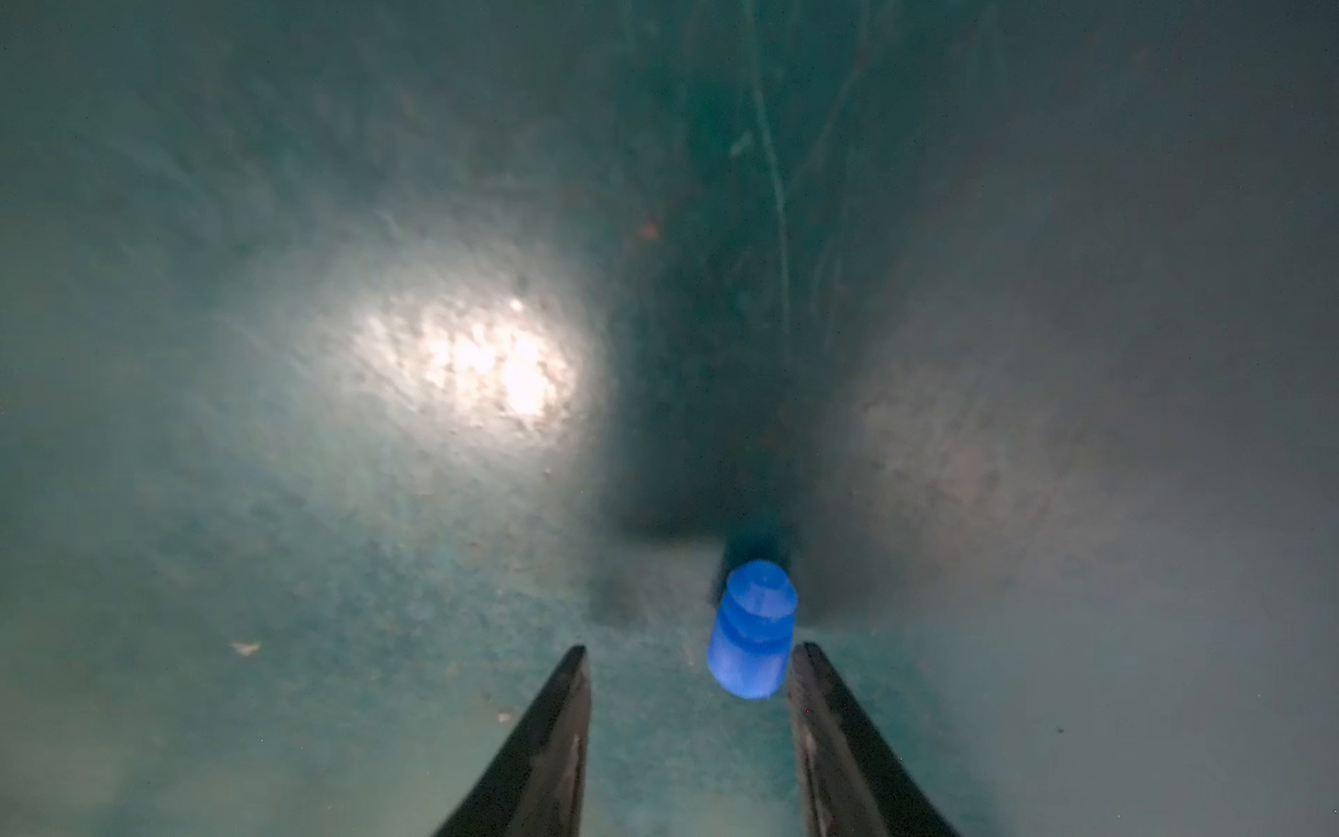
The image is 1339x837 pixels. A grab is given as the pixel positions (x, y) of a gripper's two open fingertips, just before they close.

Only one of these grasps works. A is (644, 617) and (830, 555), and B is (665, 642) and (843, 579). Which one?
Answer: B

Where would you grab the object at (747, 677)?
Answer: [[661, 594], [834, 627]]

